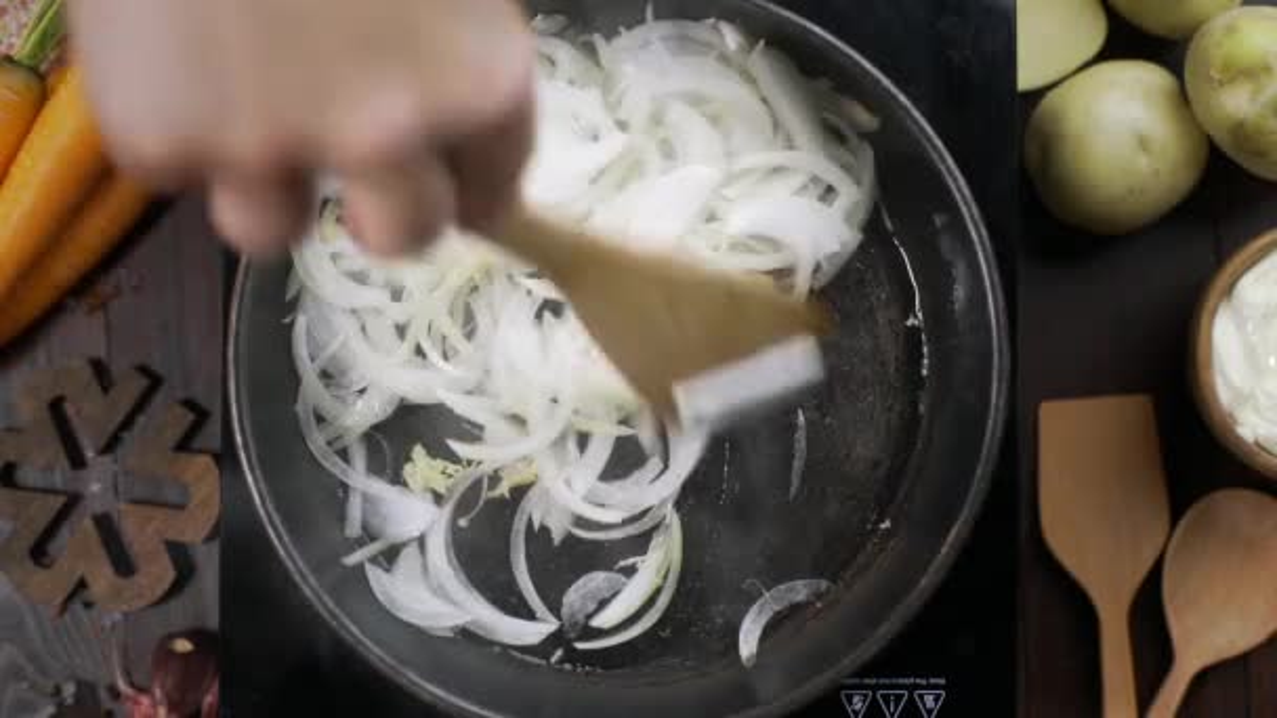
> distance from camera to the potato located at 1114,148? Reply in plain English.
The camera sees the potato located at 1114,148 at a depth of 702 mm.
> I need the width of the potato located at 1114,148. Reply in plain English.
The potato located at 1114,148 is roughly 64 mm across.
